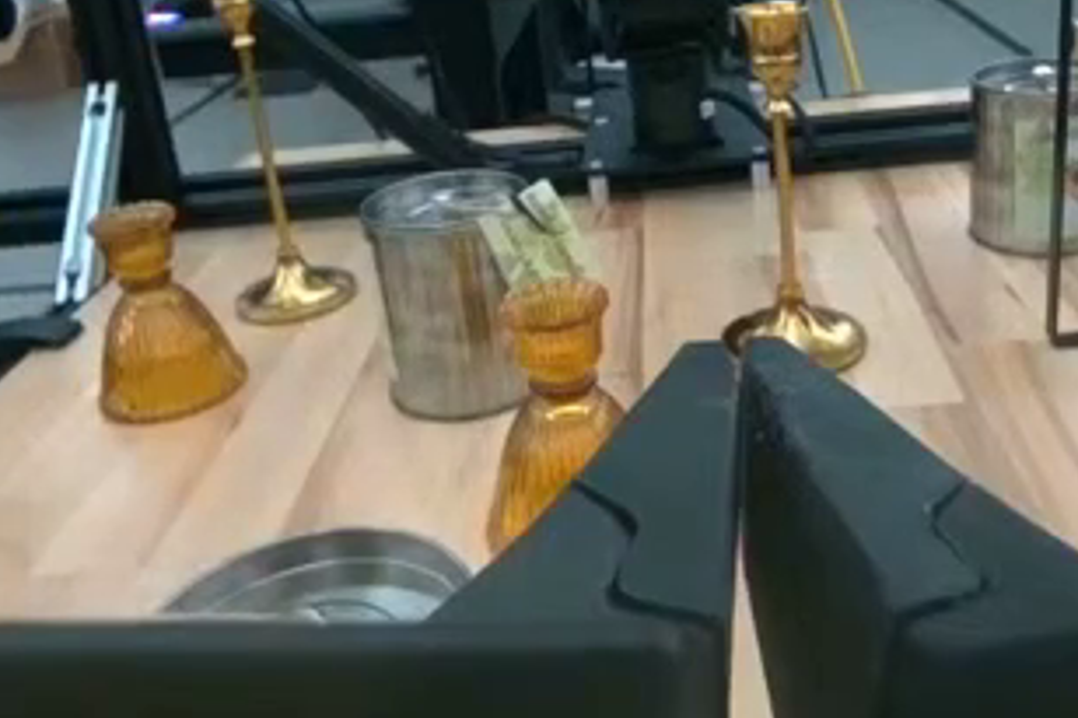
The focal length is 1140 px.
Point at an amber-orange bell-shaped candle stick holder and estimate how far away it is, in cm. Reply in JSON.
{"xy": [169, 359], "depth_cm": 53.1}
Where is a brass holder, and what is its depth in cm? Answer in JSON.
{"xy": [302, 292], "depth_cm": 63.4}
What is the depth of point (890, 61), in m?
4.42
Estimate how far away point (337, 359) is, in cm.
57.1
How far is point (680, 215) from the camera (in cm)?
71.3
